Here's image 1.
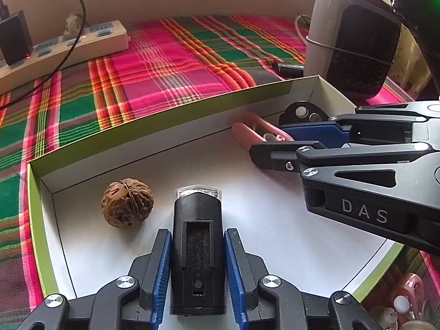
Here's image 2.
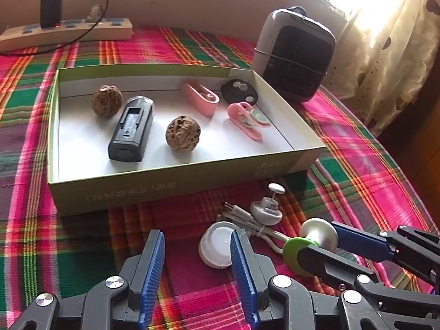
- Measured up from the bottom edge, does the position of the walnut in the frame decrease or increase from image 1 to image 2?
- Increase
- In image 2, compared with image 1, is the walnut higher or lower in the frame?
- Higher
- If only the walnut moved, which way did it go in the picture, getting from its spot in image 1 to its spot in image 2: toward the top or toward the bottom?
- Toward the top
